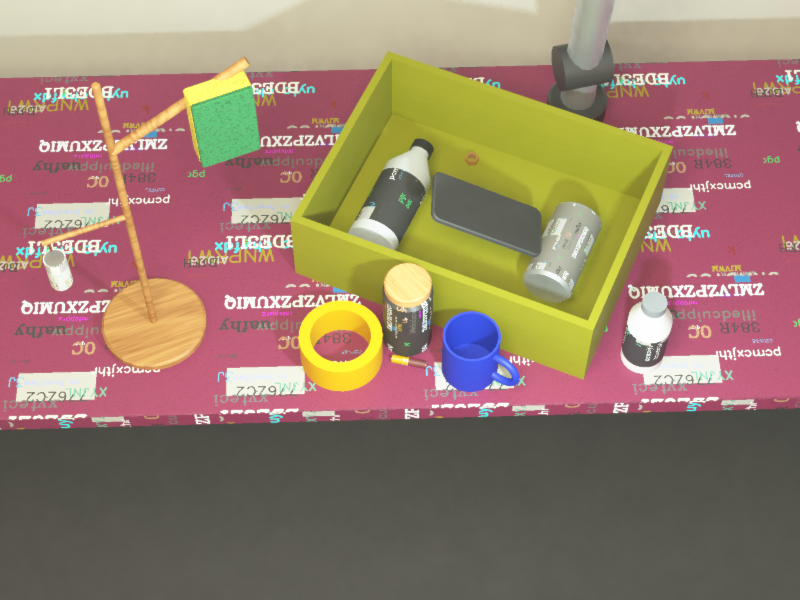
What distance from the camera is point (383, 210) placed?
6.864 ft

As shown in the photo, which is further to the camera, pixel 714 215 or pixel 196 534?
pixel 196 534

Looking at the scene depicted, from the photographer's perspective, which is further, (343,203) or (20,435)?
(20,435)

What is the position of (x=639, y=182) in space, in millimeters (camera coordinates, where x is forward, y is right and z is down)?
(2153, 317, -156)

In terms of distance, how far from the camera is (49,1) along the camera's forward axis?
7.894 ft

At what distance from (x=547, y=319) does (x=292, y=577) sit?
102.6cm

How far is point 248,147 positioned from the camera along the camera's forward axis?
181.0 cm

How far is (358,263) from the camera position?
2.037 m

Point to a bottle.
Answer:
(395, 197)

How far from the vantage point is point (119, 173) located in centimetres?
179.8

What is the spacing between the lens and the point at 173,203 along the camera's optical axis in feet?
7.161

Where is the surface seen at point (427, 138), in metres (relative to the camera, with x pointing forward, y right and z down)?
(2.237, 0.038, -0.222)

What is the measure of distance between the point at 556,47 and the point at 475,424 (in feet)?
3.223

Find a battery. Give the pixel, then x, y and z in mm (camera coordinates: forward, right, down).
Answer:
[58, 269], at (1861, -391, -35)

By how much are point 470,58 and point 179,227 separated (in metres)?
0.623

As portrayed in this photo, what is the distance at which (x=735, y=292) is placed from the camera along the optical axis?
6.912 ft

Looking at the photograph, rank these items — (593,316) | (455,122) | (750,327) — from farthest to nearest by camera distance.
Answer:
(455,122), (750,327), (593,316)

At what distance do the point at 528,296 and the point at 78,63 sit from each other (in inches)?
34.22

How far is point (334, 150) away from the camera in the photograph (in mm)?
2079
